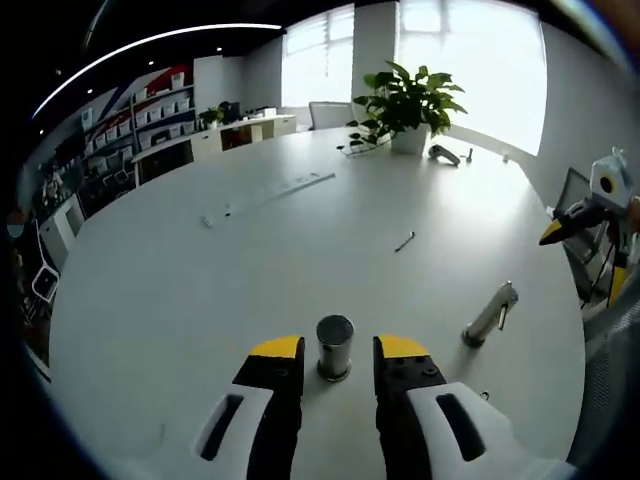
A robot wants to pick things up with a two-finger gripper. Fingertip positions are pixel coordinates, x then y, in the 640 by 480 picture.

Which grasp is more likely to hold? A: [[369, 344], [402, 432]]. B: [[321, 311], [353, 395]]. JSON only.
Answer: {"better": "B", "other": "slips"}

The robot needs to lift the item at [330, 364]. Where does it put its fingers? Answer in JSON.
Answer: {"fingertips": [[301, 349], [366, 352]]}

